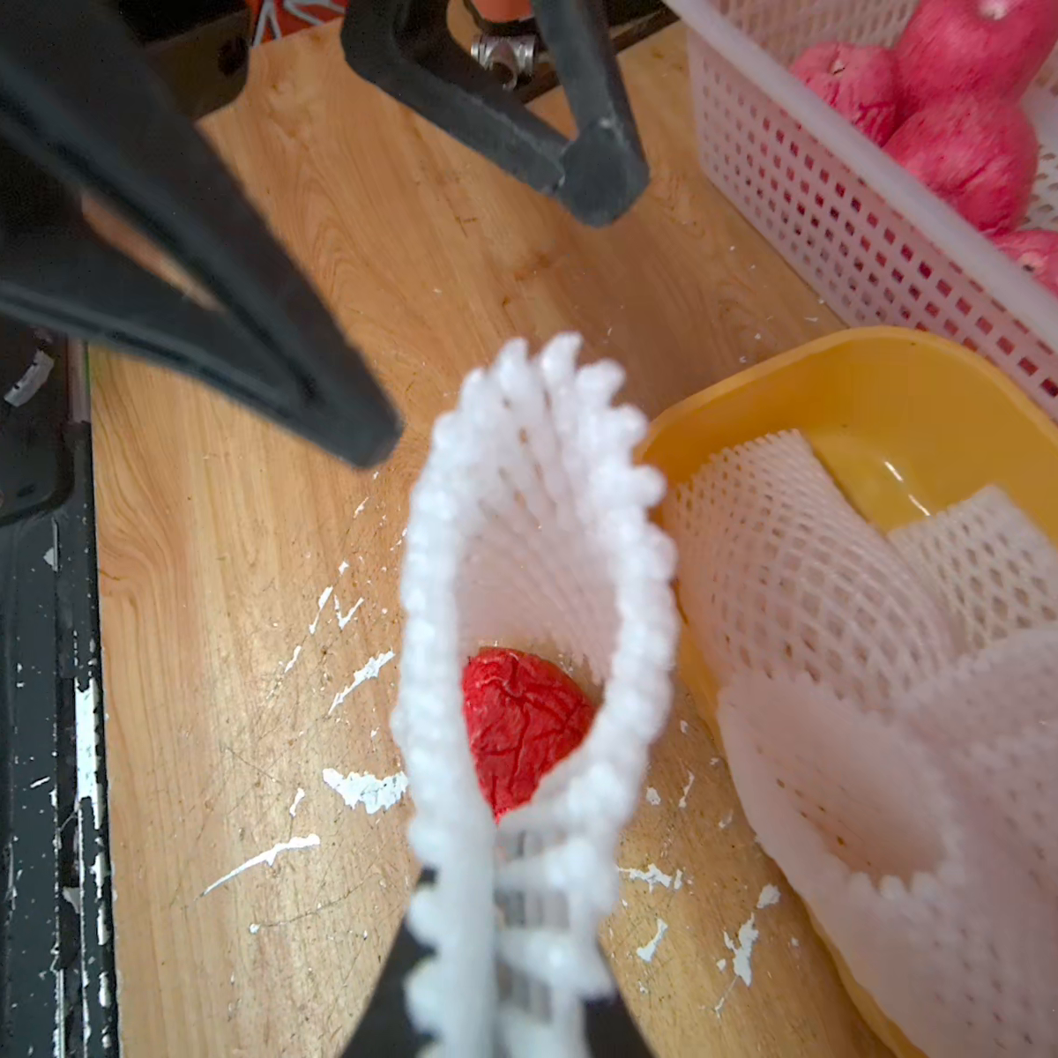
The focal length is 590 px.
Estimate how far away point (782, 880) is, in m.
0.229
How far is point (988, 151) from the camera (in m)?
0.271
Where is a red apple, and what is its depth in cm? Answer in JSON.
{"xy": [974, 46], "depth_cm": 31.3}
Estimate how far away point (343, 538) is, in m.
0.309
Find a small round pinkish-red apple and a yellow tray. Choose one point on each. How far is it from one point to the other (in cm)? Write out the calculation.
Small round pinkish-red apple: at (845, 71), depth: about 31.1 cm
Yellow tray: at (915, 424), depth: about 25.9 cm
Offset in the image plane: about 18.0 cm
Depth offset = 31.1 - 25.9 = 5.2 cm
Distance = sqrt(offset in the image plane^2 + depth offset^2) = sqrt(18.0^2 + 5.2^2) = 18.7 cm
